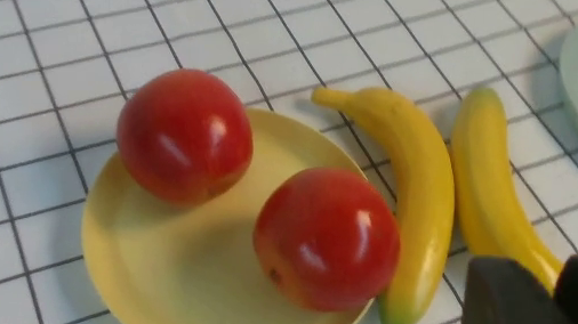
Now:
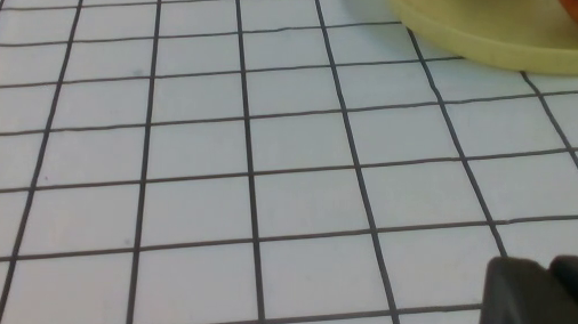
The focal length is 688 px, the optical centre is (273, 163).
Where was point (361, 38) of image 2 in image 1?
out of view
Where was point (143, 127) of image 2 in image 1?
out of view
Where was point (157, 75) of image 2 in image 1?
out of view
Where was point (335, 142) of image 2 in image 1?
out of view
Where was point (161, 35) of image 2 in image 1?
out of view
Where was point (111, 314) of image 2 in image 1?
out of view
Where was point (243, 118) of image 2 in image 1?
out of view
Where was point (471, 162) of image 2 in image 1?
out of view
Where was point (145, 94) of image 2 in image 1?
out of view
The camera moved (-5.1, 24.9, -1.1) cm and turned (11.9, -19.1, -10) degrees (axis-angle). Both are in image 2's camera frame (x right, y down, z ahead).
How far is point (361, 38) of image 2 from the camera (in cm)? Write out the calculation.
Match in image 1: out of view, so can't triangulate
Estimated depth ≈ 39.7 cm
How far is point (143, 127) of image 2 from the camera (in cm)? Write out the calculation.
Match in image 1: out of view, so can't triangulate
Estimated depth ≈ 34.5 cm
